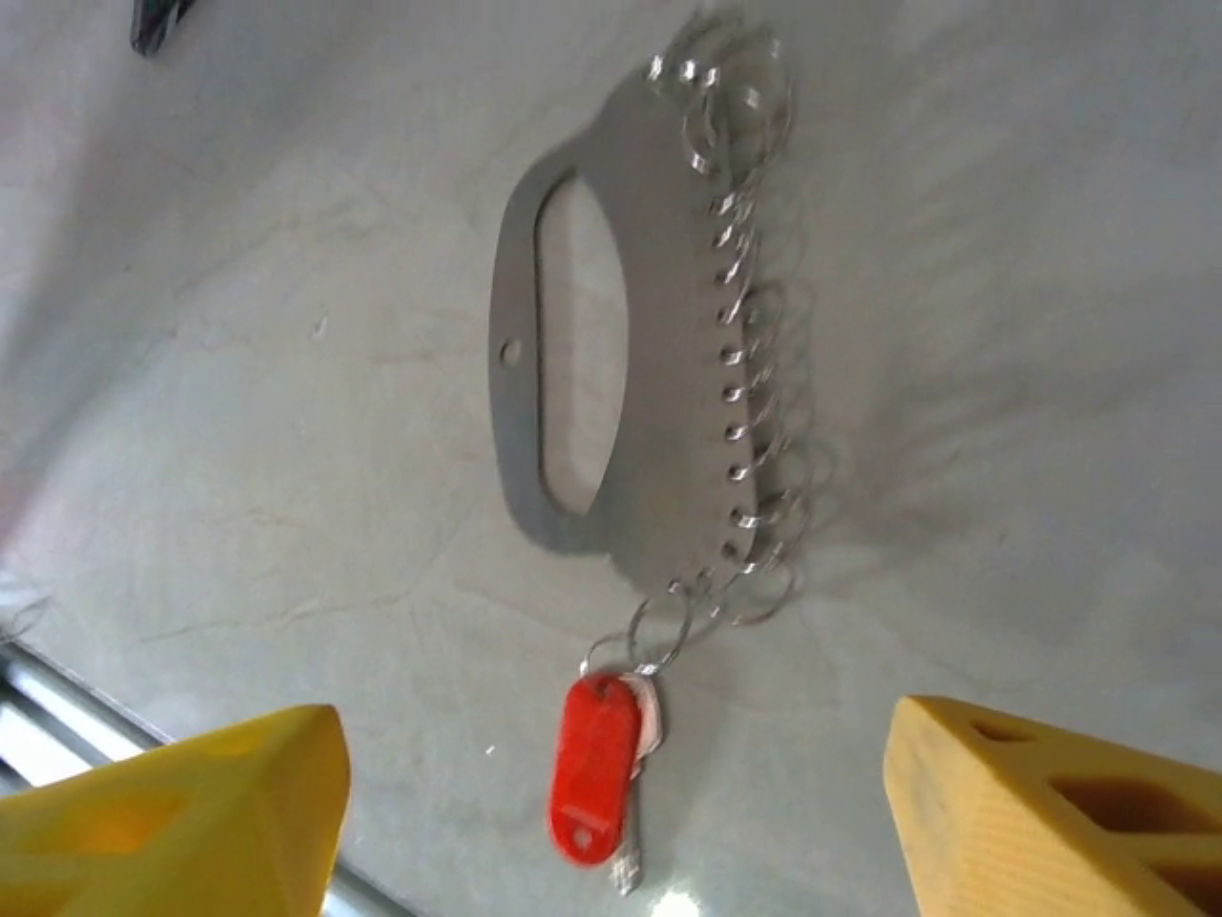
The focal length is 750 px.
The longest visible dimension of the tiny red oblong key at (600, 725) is 5 cm.
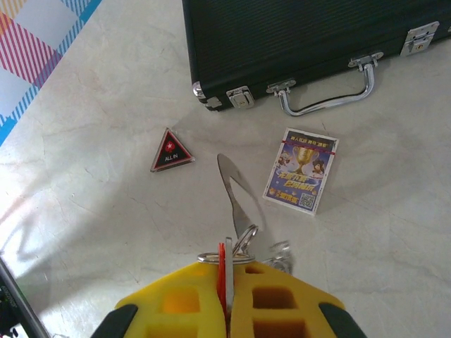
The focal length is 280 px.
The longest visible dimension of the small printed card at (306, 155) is 9 cm.
